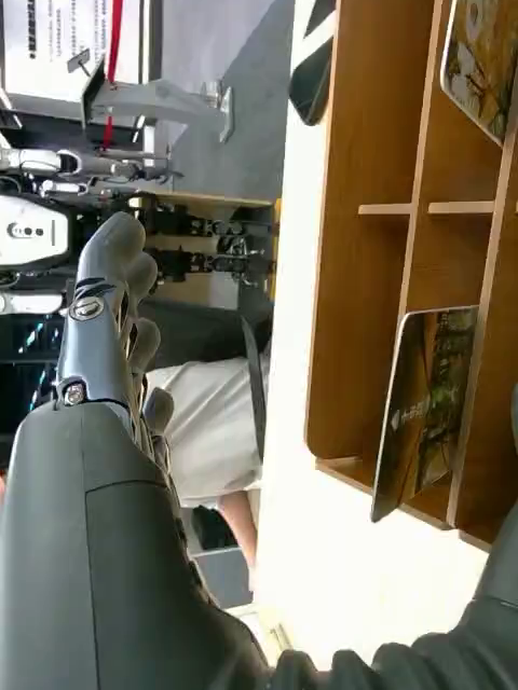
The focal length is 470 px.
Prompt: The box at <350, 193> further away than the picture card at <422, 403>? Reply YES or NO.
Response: YES.

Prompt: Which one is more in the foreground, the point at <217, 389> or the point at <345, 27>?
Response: point at <345, 27>

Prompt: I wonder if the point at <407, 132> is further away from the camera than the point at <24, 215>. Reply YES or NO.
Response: NO.

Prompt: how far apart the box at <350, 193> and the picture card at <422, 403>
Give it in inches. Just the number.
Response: 3.1

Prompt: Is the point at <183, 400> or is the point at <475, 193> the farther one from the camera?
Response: point at <183, 400>

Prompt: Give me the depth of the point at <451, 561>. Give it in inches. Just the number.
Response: 11.6

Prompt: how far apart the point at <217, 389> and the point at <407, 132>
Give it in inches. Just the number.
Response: 28.3

